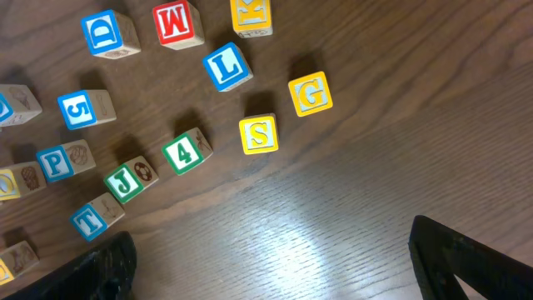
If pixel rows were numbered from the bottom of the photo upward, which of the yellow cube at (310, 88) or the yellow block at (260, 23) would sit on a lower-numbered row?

The yellow cube

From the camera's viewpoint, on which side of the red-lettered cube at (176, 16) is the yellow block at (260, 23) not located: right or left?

Left

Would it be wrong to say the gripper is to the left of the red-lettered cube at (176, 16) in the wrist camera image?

Yes

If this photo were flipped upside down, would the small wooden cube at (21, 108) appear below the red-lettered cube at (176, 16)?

No

